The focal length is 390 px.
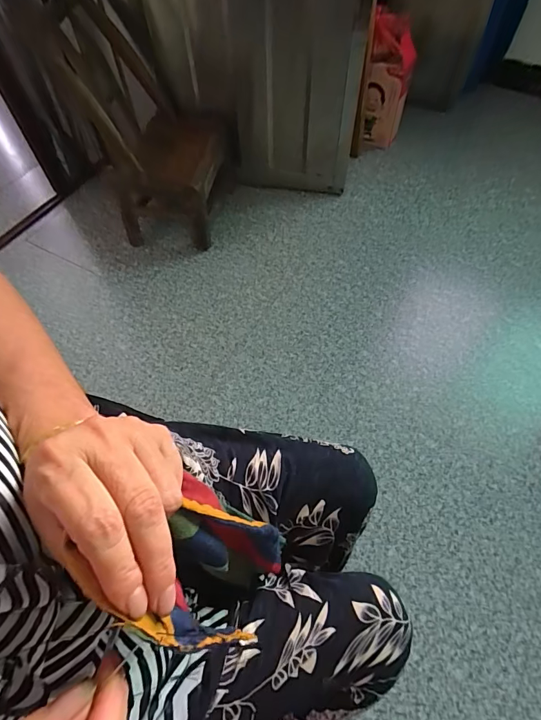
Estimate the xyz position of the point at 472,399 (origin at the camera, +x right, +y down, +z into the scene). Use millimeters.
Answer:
(489, 99, 944)

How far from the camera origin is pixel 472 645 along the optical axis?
658 millimetres

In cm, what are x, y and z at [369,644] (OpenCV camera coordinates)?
(9.2, 26.5, 34.2)

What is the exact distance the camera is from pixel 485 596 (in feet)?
2.304

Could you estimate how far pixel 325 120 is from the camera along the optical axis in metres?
1.194

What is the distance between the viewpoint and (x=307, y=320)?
1.062 metres

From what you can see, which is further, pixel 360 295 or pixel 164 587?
pixel 360 295

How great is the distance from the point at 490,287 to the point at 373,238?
0.370 meters

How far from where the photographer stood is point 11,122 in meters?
1.982

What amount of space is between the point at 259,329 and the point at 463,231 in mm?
766

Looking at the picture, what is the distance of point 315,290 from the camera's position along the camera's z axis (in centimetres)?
112.3

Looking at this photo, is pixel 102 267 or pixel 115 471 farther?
pixel 102 267

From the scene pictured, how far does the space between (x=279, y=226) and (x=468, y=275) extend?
1.903 feet

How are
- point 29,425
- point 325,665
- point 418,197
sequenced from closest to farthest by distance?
1. point 29,425
2. point 325,665
3. point 418,197

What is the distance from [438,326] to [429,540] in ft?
1.835

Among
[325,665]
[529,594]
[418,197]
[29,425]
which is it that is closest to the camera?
[29,425]

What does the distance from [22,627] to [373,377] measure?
2.878 feet

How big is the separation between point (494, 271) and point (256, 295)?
28.35 inches

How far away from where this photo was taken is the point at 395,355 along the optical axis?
40.00 inches

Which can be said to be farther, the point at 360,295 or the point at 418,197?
the point at 418,197

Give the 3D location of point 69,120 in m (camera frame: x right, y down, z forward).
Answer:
(-0.582, -0.685, 1.211)

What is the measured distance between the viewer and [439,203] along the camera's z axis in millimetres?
1353

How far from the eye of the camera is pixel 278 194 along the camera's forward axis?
1327mm
